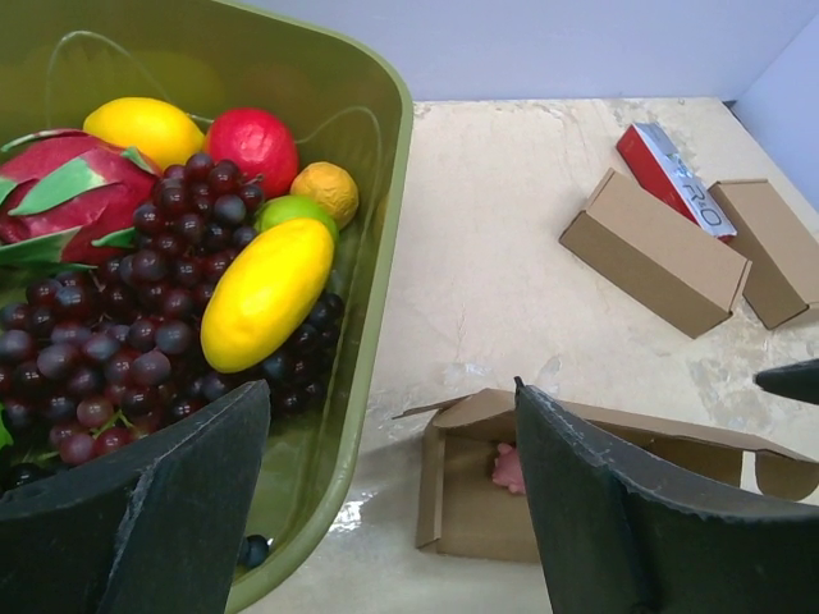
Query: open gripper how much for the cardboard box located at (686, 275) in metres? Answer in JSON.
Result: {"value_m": 0.104}
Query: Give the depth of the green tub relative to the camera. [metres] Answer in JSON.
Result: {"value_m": 0.386}
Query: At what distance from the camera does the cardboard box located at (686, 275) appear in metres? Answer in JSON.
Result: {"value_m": 0.500}
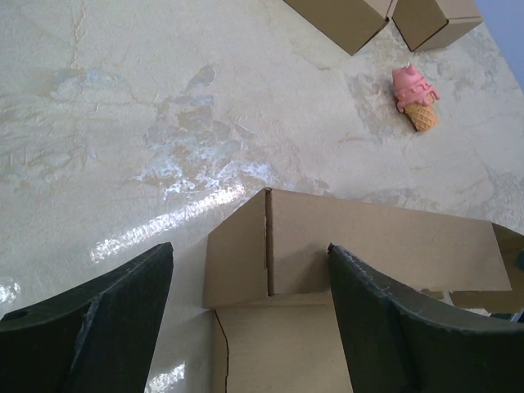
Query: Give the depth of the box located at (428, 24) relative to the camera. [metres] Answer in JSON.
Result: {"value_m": 0.376}
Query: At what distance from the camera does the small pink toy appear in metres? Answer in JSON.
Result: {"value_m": 0.334}
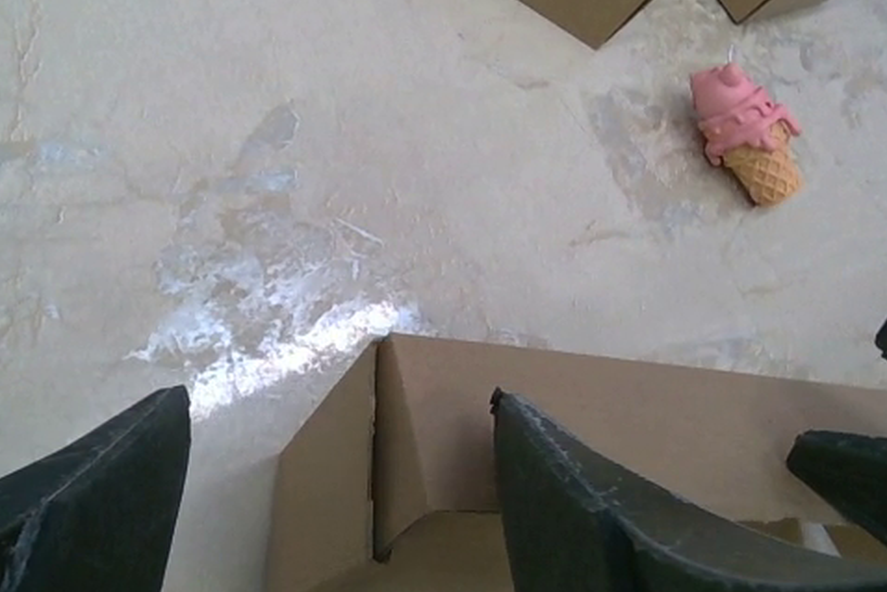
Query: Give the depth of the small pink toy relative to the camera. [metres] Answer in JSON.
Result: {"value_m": 0.338}
